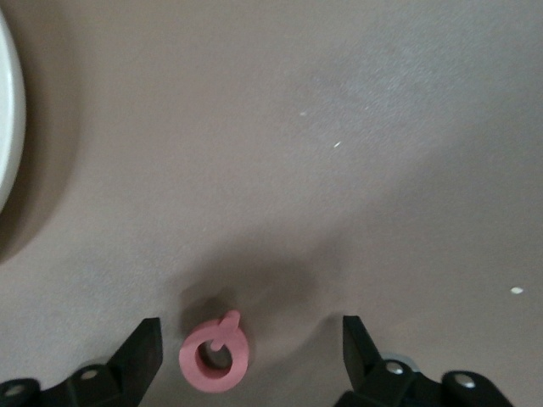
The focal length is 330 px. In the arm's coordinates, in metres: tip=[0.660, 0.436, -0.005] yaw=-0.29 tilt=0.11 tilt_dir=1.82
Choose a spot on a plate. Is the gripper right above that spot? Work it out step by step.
Plate: at (13, 152)
Where the gripper would land: (251, 324)
Offset right in the image ≈ -0.102 m
Offset up in the image ≈ 0.084 m
Image right, in the arm's axes = (cos(yaw), sin(yaw)) = (cos(-0.29), sin(-0.29)) = (0.958, -0.286)
Image up, in the arm's axes = (-sin(yaw), cos(yaw)) = (0.286, 0.958)
Move = offset right * image right + offset up * image up = -0.102 * (0.958, -0.286) + 0.084 * (0.286, 0.958) = (-0.074, 0.110) m
New position = tip + move = (0.660, 0.436) + (-0.074, 0.110) = (0.586, 0.546) m
Distance to move = sqrt((-0.074)^2 + 0.110^2) = 0.133 m
Lined up (within 0.02 m)? 0.133 >= 0.02, so no
